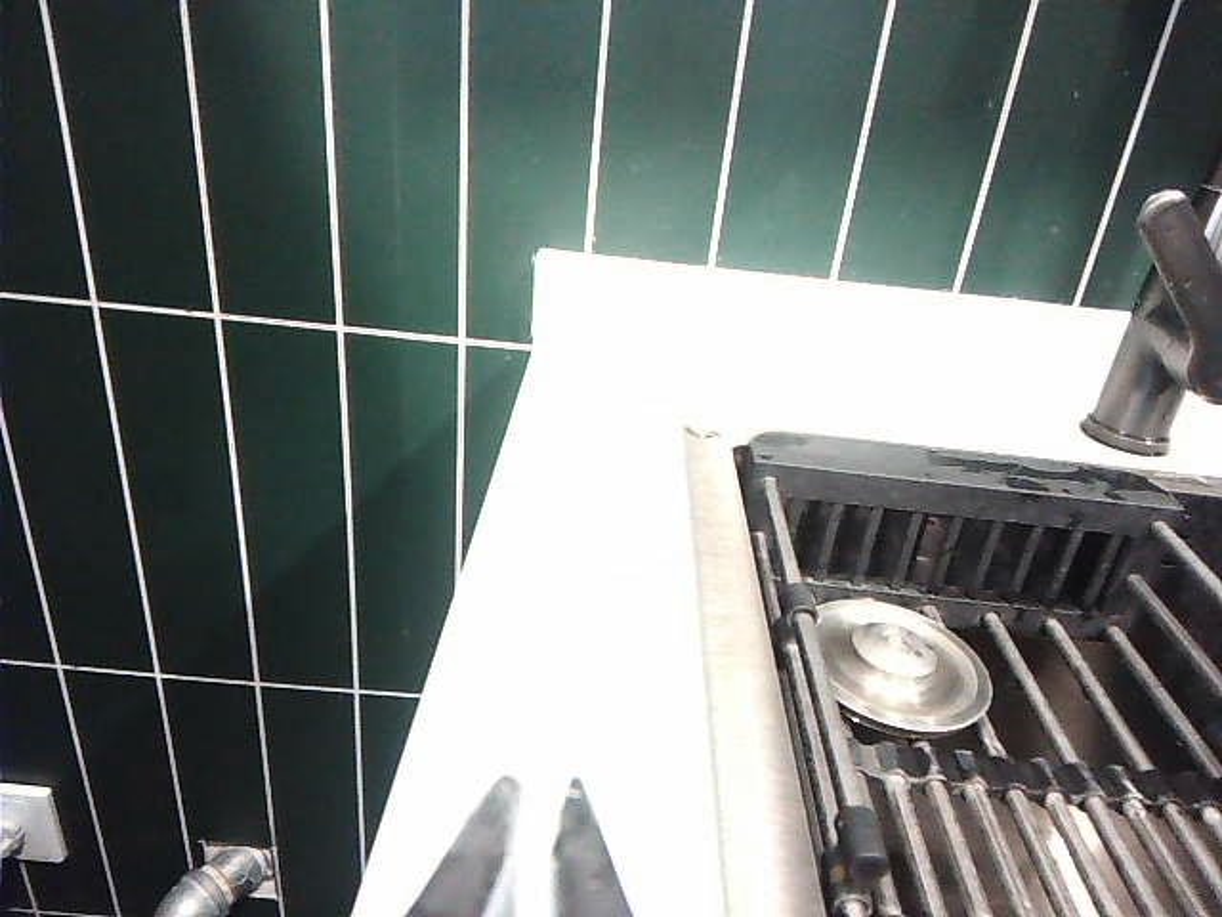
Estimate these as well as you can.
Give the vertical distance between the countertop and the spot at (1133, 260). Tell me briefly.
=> Its height is 8.7 cm.
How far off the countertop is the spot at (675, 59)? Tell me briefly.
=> It's 16.9 cm up.
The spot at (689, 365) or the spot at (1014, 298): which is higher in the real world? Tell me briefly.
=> It's the spot at (1014, 298).
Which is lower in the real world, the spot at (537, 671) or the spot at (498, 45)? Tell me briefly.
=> It's the spot at (537, 671).
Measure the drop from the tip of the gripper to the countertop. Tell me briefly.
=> The drop is 10.9 cm.
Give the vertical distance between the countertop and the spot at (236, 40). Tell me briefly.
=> Its height is 15.5 cm.
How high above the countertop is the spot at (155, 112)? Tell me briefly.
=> It's 11.3 cm up.
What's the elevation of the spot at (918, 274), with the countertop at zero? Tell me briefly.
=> Its height is 6.5 cm.
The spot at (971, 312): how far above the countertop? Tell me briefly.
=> It's 4.7 cm up.
